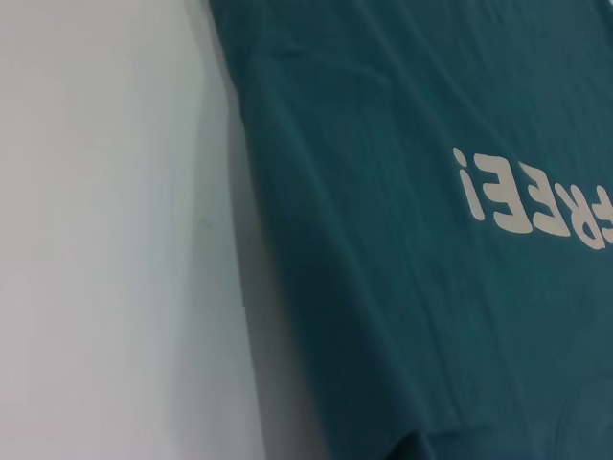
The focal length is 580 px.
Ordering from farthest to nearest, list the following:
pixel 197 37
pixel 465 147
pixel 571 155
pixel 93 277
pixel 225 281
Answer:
pixel 571 155 > pixel 465 147 > pixel 197 37 > pixel 225 281 > pixel 93 277

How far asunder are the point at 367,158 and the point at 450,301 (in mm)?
81

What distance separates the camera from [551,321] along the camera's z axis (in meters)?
0.32

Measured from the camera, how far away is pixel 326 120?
0.29 metres

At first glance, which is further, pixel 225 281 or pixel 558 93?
pixel 558 93

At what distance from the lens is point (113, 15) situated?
254mm

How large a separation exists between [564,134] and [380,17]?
17.6 cm

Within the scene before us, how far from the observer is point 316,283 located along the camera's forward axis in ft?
0.74

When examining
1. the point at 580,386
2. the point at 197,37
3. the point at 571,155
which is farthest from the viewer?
the point at 571,155

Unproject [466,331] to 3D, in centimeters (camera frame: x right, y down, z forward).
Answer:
(8.0, 4.6, 28.0)

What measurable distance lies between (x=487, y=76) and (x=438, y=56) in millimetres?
48

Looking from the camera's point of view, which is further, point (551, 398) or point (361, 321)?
point (551, 398)

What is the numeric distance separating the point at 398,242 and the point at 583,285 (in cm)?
15.3

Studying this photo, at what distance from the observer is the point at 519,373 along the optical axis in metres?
0.29

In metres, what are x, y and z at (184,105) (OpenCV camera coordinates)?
(-0.050, -0.056, 0.254)

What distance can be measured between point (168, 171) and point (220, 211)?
0.086 ft

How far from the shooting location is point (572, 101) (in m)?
0.47

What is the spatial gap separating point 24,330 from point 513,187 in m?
0.29

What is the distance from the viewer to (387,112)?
0.32m

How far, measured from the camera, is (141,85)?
246mm

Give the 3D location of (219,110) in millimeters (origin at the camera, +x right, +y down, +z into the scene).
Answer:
(-36, -56, 265)

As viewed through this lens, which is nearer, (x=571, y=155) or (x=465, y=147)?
(x=465, y=147)

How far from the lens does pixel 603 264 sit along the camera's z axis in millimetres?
385
